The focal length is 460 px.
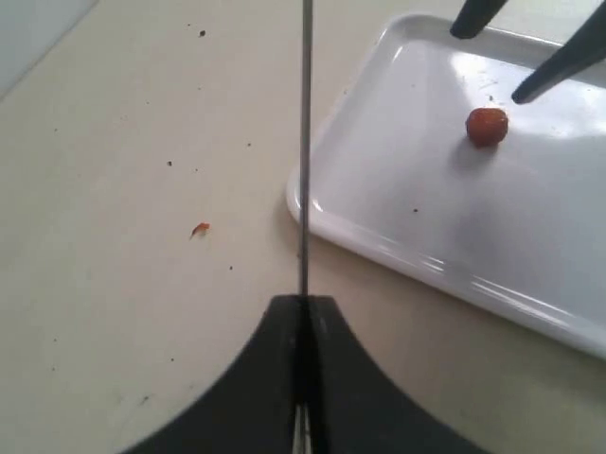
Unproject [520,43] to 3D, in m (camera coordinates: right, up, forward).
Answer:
(0.149, 0.110, 0.320)

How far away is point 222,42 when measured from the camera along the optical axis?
0.36 meters

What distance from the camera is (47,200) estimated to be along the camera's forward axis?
0.997 ft

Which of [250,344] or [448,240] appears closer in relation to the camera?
[250,344]

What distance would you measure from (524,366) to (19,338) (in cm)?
26.3

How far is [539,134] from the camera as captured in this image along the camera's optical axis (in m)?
0.29

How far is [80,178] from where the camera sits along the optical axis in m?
0.31

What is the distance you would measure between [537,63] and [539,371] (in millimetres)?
201

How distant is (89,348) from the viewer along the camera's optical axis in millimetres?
251

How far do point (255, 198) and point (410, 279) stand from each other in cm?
10.5

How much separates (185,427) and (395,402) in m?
0.03

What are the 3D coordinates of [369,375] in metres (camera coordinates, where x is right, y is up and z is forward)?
(0.012, -0.029, 0.080)

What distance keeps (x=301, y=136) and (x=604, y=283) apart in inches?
7.40

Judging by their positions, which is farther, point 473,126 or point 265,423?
point 473,126

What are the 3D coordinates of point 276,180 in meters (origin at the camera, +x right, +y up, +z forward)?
(-0.015, 0.016, 0.294)

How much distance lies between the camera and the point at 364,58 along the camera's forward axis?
13.01 inches

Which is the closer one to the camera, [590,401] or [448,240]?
[590,401]

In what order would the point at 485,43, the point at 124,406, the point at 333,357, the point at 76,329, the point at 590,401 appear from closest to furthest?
the point at 333,357 → the point at 590,401 → the point at 124,406 → the point at 76,329 → the point at 485,43

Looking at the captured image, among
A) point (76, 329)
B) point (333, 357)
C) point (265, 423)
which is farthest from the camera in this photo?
point (76, 329)

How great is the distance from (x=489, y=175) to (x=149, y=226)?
20.7 centimetres

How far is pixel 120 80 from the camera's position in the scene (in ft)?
1.16

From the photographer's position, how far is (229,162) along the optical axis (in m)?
0.30

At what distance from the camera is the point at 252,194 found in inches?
11.41
